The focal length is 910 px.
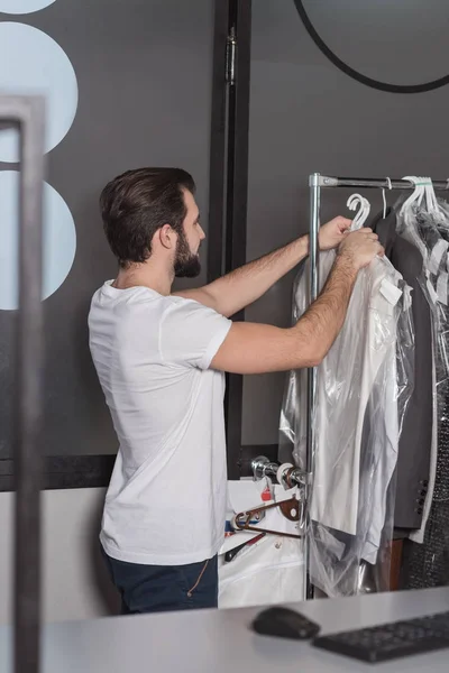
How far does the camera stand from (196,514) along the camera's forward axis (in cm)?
219

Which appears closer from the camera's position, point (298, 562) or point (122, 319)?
point (122, 319)

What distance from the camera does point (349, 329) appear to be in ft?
8.25

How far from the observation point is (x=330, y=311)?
90.0 inches

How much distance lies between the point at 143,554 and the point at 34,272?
1584 mm

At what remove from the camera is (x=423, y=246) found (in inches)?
98.7

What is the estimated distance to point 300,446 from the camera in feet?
9.00

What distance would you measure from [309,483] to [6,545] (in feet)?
3.00

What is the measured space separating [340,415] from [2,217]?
115cm

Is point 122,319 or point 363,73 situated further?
point 363,73

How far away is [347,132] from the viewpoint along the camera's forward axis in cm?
309

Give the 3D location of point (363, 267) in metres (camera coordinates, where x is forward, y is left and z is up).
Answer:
(2.46, -0.38, 0.19)

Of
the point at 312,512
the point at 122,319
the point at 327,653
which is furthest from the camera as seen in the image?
the point at 312,512

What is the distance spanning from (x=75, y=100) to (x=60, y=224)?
38 cm

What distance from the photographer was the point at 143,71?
9.30ft

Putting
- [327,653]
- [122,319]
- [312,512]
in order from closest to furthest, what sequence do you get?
[327,653] → [122,319] → [312,512]

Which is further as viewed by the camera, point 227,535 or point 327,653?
point 227,535

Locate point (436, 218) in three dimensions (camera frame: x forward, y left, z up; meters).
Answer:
(2.59, -0.60, 0.34)

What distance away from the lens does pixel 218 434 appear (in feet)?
7.53

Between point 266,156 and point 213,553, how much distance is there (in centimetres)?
138

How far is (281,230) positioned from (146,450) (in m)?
1.08

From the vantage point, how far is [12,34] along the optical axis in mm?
2678

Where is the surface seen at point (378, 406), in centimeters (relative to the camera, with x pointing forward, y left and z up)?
(240, -41, -19)
